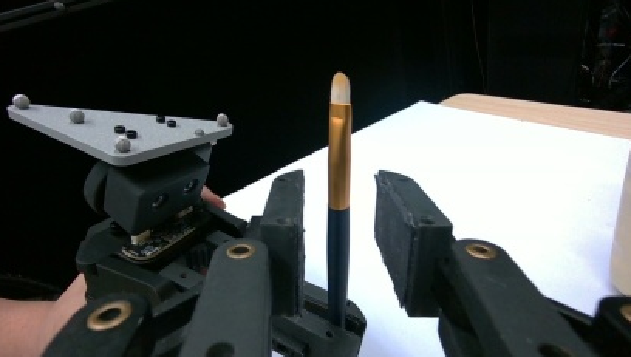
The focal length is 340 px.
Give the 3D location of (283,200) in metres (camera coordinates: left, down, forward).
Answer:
(0.008, 0.006, 0.086)

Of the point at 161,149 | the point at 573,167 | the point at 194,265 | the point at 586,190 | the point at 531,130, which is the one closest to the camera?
the point at 161,149

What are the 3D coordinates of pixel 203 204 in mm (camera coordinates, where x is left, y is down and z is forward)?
(63, 15, 189)

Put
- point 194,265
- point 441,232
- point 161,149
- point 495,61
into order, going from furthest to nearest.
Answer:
point 495,61, point 194,265, point 161,149, point 441,232

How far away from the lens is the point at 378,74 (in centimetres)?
152.3

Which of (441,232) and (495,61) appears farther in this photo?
(495,61)

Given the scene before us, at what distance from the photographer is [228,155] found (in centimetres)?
120.4

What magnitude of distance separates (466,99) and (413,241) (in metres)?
0.64

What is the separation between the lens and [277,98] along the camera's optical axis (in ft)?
4.12

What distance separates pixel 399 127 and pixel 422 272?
1.679ft

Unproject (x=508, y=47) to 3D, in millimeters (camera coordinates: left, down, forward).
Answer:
(-805, -550, 1403)

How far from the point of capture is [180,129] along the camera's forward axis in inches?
5.84

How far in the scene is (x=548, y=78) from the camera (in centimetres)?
139.9

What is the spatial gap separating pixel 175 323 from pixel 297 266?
1.33 inches

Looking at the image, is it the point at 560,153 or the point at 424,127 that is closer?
the point at 560,153

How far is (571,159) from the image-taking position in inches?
14.42

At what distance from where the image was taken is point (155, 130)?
14.4 centimetres

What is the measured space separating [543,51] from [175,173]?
1633 mm

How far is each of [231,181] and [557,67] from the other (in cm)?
137.5

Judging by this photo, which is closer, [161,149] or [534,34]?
[161,149]

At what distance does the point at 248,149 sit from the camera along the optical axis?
1247mm

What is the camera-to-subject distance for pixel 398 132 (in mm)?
549

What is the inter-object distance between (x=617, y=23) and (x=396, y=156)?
1703 mm
